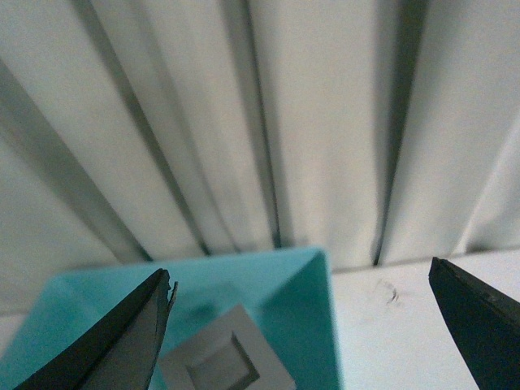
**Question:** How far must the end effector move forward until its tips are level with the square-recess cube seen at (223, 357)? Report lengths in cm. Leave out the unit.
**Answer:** 9.3

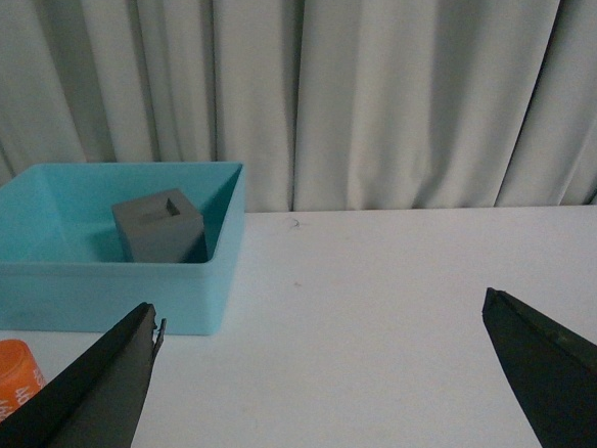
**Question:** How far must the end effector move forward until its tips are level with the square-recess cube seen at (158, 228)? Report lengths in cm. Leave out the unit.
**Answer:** 32.4

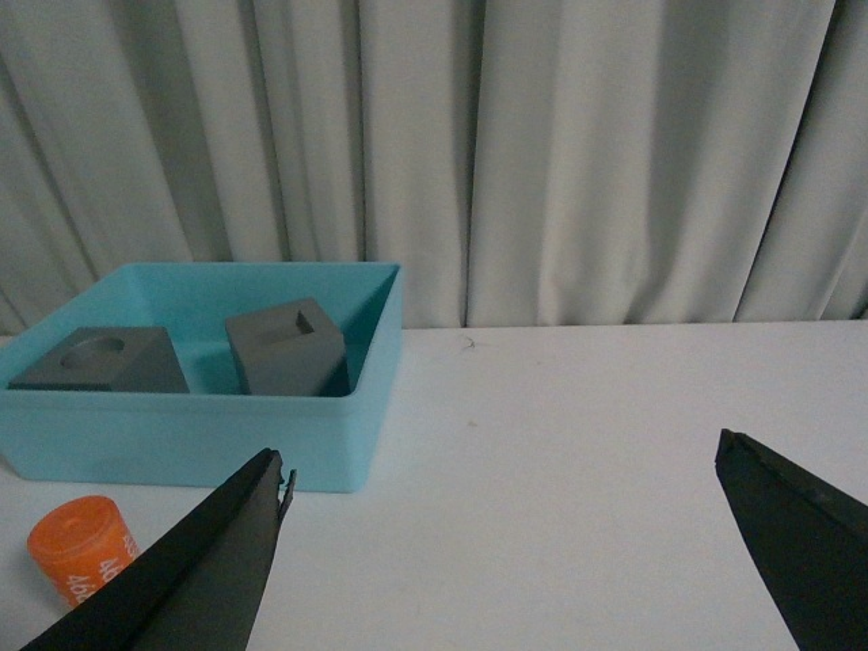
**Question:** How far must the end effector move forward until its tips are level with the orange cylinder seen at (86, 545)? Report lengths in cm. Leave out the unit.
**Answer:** 12.6

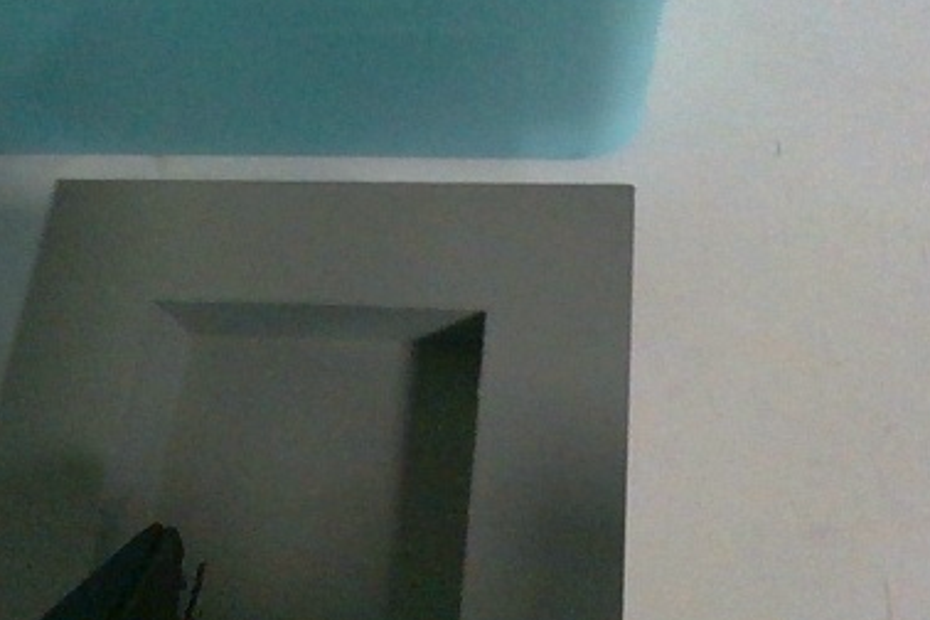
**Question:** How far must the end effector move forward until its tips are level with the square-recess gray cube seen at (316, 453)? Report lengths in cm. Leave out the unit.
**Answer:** 3.7

